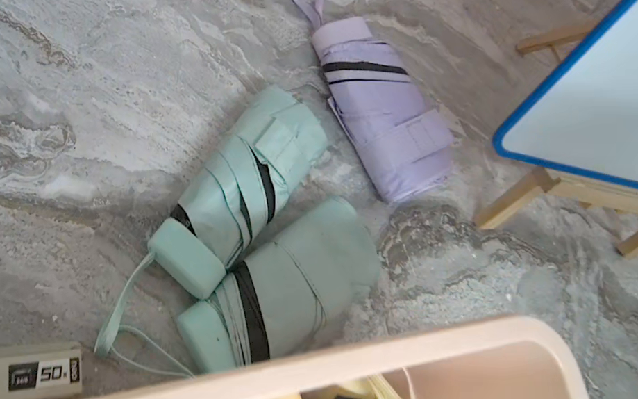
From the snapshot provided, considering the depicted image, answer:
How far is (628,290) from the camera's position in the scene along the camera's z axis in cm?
56.8

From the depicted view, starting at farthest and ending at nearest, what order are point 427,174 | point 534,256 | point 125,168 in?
point 534,256 > point 427,174 > point 125,168

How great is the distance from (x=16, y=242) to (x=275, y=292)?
0.177 m

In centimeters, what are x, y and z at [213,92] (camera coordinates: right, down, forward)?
(-8.8, -8.2, 37.6)

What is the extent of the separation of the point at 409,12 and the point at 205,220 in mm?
331

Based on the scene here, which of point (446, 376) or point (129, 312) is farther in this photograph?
point (446, 376)

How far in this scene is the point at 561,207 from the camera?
554mm

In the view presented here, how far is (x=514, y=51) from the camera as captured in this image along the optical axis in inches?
23.17

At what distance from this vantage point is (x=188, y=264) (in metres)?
0.298

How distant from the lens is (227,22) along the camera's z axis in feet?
1.320

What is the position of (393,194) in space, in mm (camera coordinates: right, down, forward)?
(53, -4, 411)

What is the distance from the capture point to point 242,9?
1.361ft

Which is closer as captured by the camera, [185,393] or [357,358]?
[185,393]

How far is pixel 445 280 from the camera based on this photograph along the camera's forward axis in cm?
45.0

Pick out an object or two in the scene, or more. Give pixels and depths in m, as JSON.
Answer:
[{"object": "lilac umbrella", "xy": [386, 110], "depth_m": 0.414}]

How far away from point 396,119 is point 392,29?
0.435 feet

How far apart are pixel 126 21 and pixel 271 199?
181 millimetres

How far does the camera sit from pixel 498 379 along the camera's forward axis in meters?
0.305
